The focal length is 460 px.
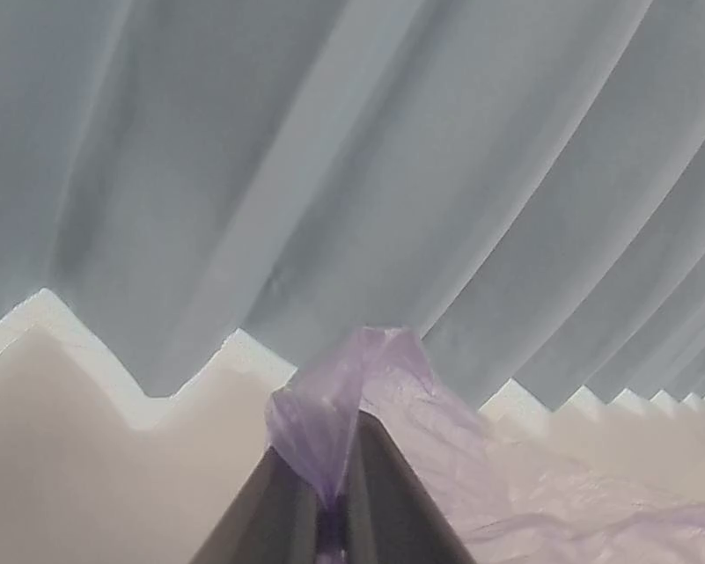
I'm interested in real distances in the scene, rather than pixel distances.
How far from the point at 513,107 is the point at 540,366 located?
1.518 feet

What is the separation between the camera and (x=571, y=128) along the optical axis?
1.023ft

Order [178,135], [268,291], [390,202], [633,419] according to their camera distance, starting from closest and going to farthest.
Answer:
[178,135] → [390,202] → [268,291] → [633,419]

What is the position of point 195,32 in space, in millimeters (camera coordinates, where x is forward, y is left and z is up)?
(246, 98, 153)

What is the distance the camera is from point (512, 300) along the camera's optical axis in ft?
1.636

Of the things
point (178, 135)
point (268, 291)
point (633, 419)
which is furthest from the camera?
point (633, 419)

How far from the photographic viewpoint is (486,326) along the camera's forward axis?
1.707 feet

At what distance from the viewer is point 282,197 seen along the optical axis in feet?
0.970

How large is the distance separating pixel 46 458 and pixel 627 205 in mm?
568

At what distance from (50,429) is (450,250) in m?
0.362

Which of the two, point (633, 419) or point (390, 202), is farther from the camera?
point (633, 419)

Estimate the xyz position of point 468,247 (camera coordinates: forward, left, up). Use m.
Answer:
(0.365, -0.094, 0.026)

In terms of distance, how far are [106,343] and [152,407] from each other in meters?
0.074

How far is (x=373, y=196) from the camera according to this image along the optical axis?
1.242ft

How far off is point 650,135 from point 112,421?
56.7 cm

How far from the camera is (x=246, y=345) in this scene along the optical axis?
49.2 cm

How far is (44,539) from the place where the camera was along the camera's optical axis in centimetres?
27.4

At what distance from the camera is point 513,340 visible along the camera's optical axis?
1.704 feet

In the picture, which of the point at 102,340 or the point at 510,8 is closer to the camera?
the point at 510,8

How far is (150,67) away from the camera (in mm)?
267

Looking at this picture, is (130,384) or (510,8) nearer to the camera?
(510,8)

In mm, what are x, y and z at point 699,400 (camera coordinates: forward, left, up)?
(1155, -991, -383)

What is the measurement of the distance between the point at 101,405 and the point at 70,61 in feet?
0.965
